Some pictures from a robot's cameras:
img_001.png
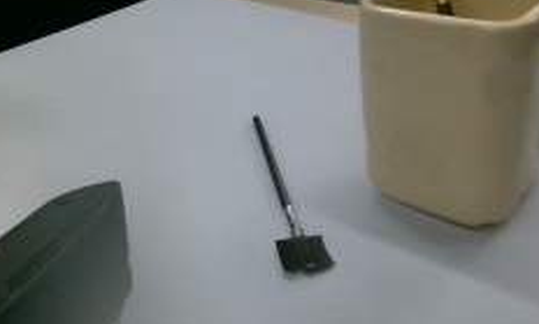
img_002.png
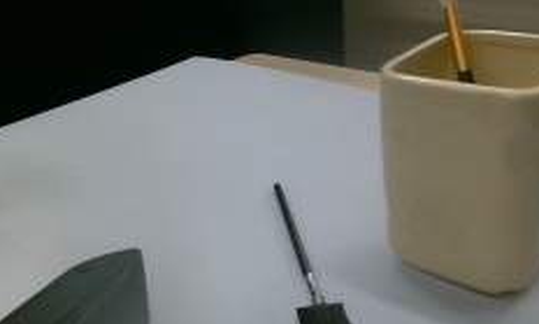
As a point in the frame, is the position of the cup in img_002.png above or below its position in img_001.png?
below
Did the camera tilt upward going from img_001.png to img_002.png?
yes
